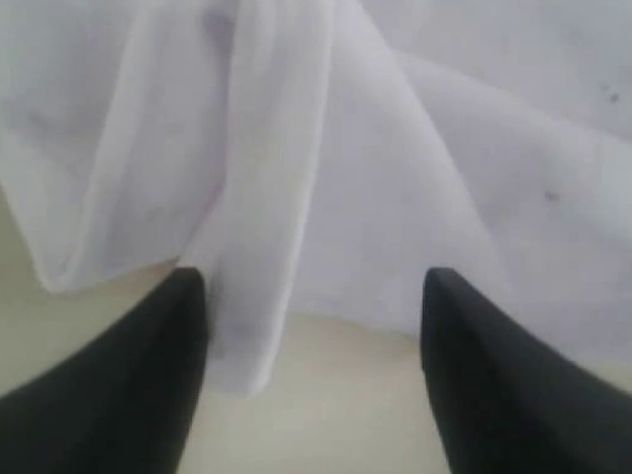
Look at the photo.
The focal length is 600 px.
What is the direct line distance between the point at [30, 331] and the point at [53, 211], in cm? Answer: 3.4 cm
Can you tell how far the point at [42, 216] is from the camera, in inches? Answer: 5.6 in
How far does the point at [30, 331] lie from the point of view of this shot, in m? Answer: 0.156 m
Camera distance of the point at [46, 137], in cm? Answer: 13.4 cm
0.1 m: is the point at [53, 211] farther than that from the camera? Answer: yes
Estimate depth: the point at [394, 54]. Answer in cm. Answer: 16.2 cm
